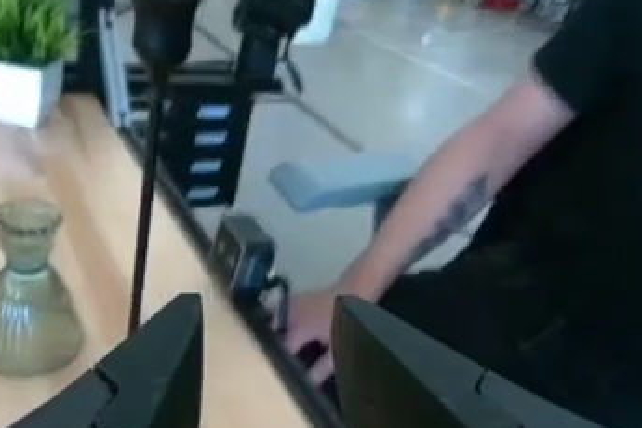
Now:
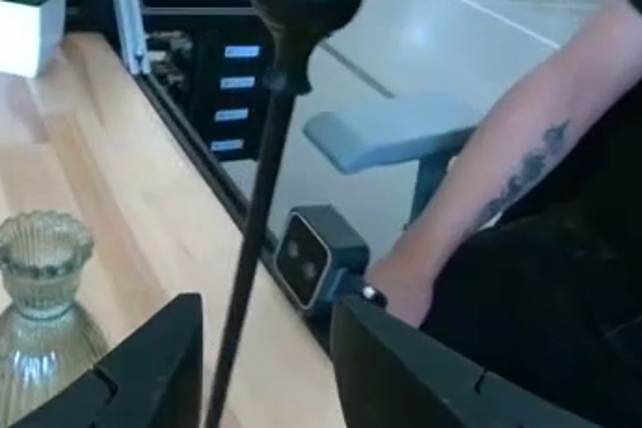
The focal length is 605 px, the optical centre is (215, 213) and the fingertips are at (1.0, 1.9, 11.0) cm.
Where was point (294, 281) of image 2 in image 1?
[224, 271]
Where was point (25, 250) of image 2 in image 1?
[15, 218]
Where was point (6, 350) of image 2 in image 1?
out of view
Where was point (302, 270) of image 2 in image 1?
[227, 261]
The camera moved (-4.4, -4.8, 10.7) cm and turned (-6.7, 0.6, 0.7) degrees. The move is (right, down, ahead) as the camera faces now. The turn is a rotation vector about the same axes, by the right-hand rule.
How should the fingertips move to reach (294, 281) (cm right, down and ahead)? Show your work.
Same point in image 1: (224, 271)
Lens distortion: small
With the camera's turn undone = (224, 271) rotated by (6.7, -0.6, -0.7) degrees = (218, 200)
Disparity in y = 200 − 281 = -81 px
Pixels from centre = 200 − 213 = -13 px
Depth = (focal length × move down − pixels from centre × move ahead) ÷ disparity = (605 × (-4.8) − (-13) × 10.7) ÷ (-81) = (-2904 − (-139.1)) ÷ (-81) = -2764.9 ÷ (-81) = 34.1 cm
Right of the camera = (x − centre x) × depth ÷ focal length = (294 − 215) × 34.1 ÷ 605 = 4.5 cm
Down from the camera = (y − centre y) × depth ÷ focal length = (281 − 213) × 34.1 ÷ 605 = 3.8 cm
Offset = (right, down, depth) − fingertips = (4.5, 3.8, 34.1) − (1.0, 1.9, 11.0) = (3.5, 1.9, 23.1) cm
Between the fingers? no
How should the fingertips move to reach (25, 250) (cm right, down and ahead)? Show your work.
Same point in image 1: (15, 218)
Lens distortion: small
With the camera's turn undone = (15, 218) rotated by (6.7, -0.6, -0.7) degrees = (6, 149)
Disparity in y = 149 − 250 = -101 px
Pixels from centre = 149 − 213 = -64 px
Depth = (focal length × move down − pixels from centre × move ahead) ÷ disparity = (605 × (-4.8) − (-64) × 10.7) ÷ (-101) = (-2904 − (-684.8)) ÷ (-101) = -2219.2 ÷ (-101) = 22.0 cm
Right of the camera = (x − centre x) × depth ÷ focal length = (25 − 215) × 22.0 ÷ 605 = -6.9 cm
Down from the camera = (y − centre y) × depth ÷ focal length = (250 − 213) × 22.0 ÷ 605 = 1.3 cm
Offset = (right, down, depth) − fingertips = (-6.9, 1.3, 22.0) − (1.0, 1.9, 11.0) = (-7.9, -0.6, 11.0) cm
Between the fingers? no
